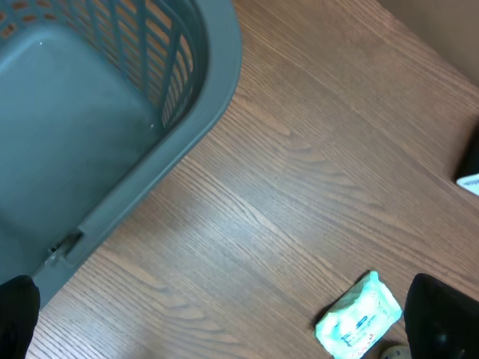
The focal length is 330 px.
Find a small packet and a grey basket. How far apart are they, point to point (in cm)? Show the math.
Small packet: pixel (365, 312), depth ~ 44.9 cm
Grey basket: pixel (60, 95), depth ~ 43.5 cm
Gap across the image ~ 51.5 cm
Depth gap = 44.9 - 43.5 = 1.4 cm
Distance = sqrt(gap across the image**2 + depth gap**2) = sqrt(51.5**2 + 1.4**2) = 51.5 cm
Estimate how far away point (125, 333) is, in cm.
43.5
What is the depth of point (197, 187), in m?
0.457
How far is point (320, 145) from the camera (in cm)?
48.2
